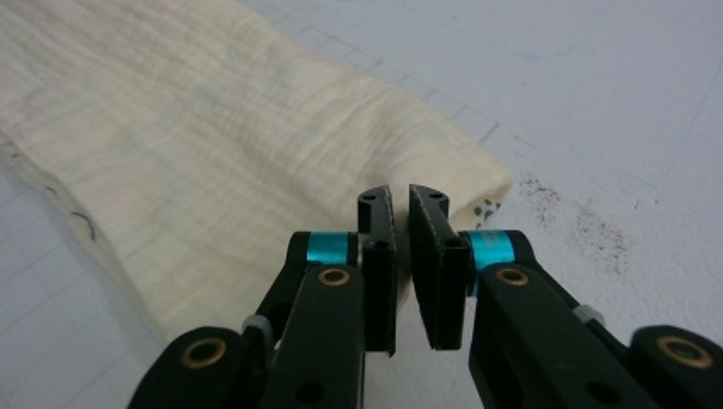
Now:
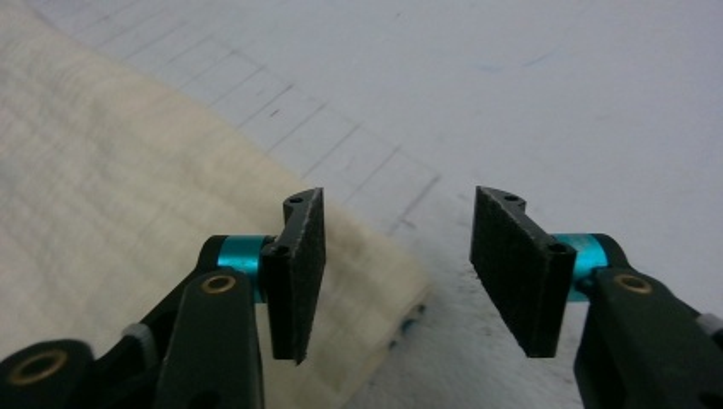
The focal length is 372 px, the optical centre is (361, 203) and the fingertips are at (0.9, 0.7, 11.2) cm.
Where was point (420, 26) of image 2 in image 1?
[474, 25]
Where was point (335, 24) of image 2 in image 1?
[408, 21]
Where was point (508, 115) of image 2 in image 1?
[546, 87]
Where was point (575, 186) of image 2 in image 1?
[599, 134]
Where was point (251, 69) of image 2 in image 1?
[347, 49]
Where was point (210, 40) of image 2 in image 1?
[311, 28]
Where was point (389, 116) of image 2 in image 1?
[457, 85]
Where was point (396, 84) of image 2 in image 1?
[460, 63]
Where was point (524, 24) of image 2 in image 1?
[554, 25]
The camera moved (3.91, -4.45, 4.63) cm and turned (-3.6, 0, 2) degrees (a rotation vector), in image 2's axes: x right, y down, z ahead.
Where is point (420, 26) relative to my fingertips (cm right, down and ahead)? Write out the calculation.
In image 1: (474, 25)
Lens distortion: small
With the camera's turn undone = (474, 25) rotated by (3.6, 0, -2) degrees = (471, -9)
Disparity in x = 471 - 420 = 51 px
Pixels from centre = 471 - 361 = 110 px
Depth = (focal length * move right - pixels from centre * move ahead) / disparity = (372 * 3.91 - 110 * 4.63) / 51 = (1454.52 - 509.3) / 51 = 945.22 / 51 = 18.5 cm
Right of the camera = (x - centre x) * depth / focal length = (420 - 361) * 18.5 / 372 = 2.9 cm
Down from the camera = (y - centre y) * depth / focal length = (26 - 203) * 18.5 / 372 = -8.8 cm
From the fingertips = (right, down, depth) - fingertips = (2.9, -8.8, 18.5) - (0.9, 0.7, 11.2) = (2.0, -9.5, 7.3) cm
If I closed now, would that point be between the fingertips? no
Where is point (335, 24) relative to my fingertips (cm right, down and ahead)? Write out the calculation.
In image 1: (408, 21)
Lens distortion: small
With the camera's turn undone = (408, 21) rotated by (3.6, 0, -2) degrees = (403, -11)
Disparity in x = 403 - 335 = 68 px
Pixels from centre = 403 - 361 = 42 px
Depth = (focal length * move right - pixels from centre * move ahead) / disparity = (372 * 3.91 - 42 * 4.63) / 68 = (1454.52 - 194.46) / 68 = 1260.06 / 68 = 18.5 cm
Right of the camera = (x - centre x) * depth / focal length = (335 - 361) * 18.5 / 372 = -1.3 cm
Down from the camera = (y - centre y) * depth / focal length = (24 - 203) * 18.5 / 372 = -8.9 cm
From the fingertips = (right, down, depth) - fingertips = (-1.3, -8.9, 18.5) - (0.9, 0.7, 11.2) = (-2.2, -9.6, 7.3) cm
If I closed now, would that point be between the fingertips? no
